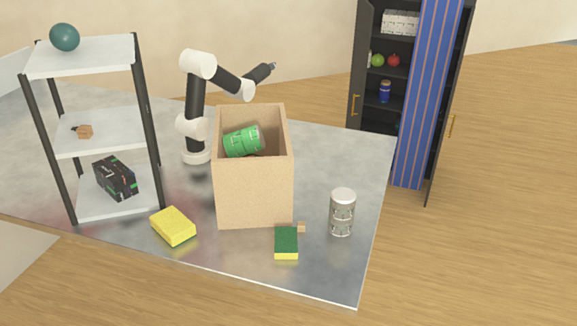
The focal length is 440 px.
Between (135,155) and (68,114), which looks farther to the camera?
(135,155)

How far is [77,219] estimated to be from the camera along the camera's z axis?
1183 millimetres

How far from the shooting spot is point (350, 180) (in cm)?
136.2

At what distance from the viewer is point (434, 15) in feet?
6.818

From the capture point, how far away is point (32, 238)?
6.922 ft

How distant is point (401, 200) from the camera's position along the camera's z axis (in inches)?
100.87

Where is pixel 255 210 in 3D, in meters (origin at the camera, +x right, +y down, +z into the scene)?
(-0.086, 0.126, 1.149)

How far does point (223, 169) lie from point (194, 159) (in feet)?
1.220

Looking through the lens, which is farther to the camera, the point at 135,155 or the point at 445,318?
the point at 445,318

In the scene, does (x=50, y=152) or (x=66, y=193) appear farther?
(x=66, y=193)

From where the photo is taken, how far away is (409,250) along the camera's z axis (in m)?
2.236

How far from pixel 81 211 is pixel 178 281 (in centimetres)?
94.8

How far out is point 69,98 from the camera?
71.14 inches

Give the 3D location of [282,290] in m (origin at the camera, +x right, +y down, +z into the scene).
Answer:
(-0.013, 0.295, 1.015)

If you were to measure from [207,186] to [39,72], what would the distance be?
550 mm

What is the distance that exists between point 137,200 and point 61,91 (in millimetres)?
903

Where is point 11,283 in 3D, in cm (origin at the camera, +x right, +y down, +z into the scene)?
(-128.6, 56.0, 203.6)

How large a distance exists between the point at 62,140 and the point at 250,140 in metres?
0.480

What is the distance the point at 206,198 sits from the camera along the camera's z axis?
4.205 feet

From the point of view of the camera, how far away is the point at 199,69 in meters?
1.282

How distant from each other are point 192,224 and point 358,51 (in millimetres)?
1564

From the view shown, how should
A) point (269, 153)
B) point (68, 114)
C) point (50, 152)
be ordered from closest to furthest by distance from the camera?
point (50, 152) < point (68, 114) < point (269, 153)

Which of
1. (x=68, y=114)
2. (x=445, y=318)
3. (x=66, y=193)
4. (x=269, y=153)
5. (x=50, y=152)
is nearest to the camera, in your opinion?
(x=50, y=152)
